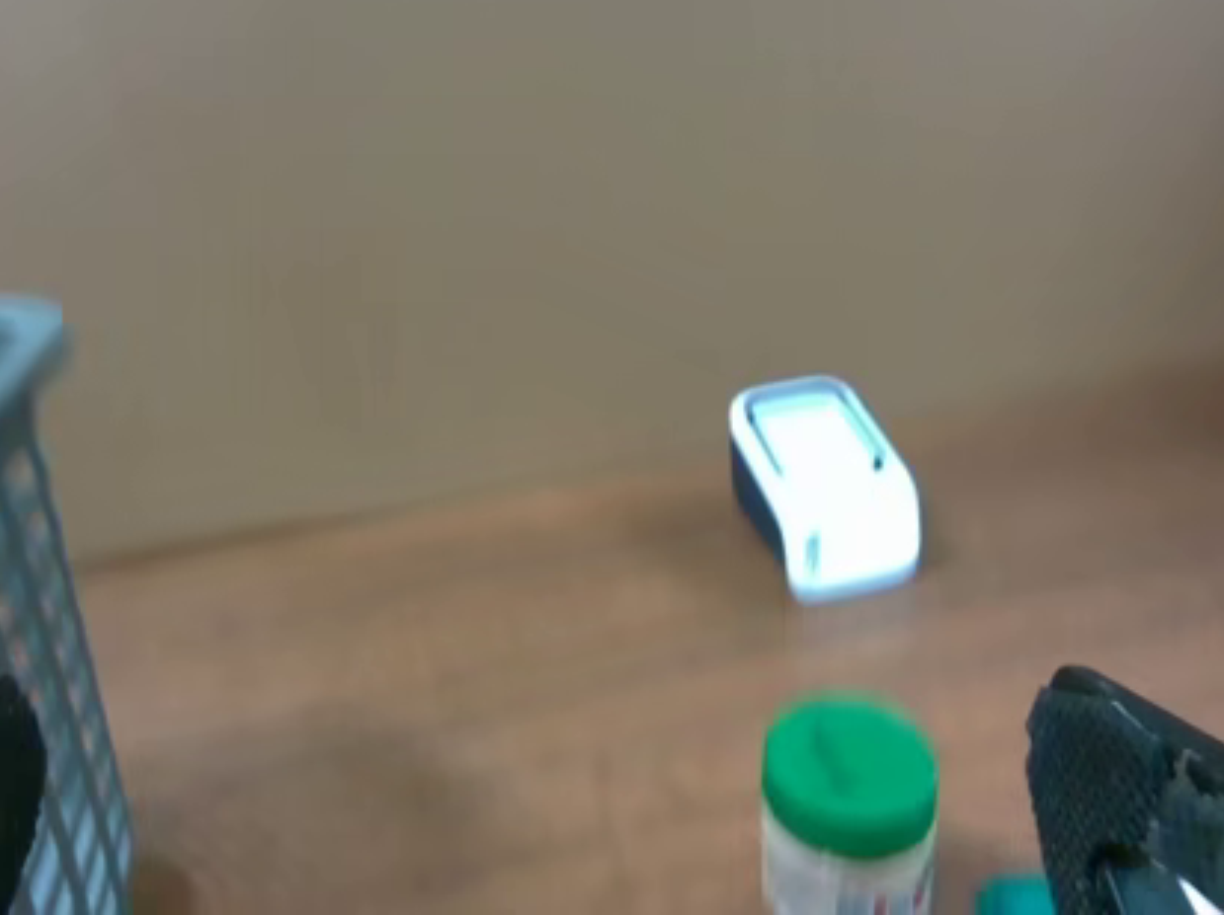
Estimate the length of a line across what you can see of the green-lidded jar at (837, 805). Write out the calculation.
Physical span ≈ 6.2 cm
Edge pixels: (763, 805), (935, 805)
Span in pixels = 935 - 763 = 172 px
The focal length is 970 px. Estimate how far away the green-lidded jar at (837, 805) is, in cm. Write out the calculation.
Distance from the camera = focal length × physical span / span in pixels = 970 × 6.2 / 172 = 35.0 cm
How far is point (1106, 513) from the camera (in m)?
0.637
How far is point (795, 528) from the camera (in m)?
0.576
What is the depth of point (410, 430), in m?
0.718
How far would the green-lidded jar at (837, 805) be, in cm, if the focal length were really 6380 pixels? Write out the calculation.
Distance from the camera = focal length × physical span / span in pixels = 6380 × 6.2 / 172 = 230.0 cm
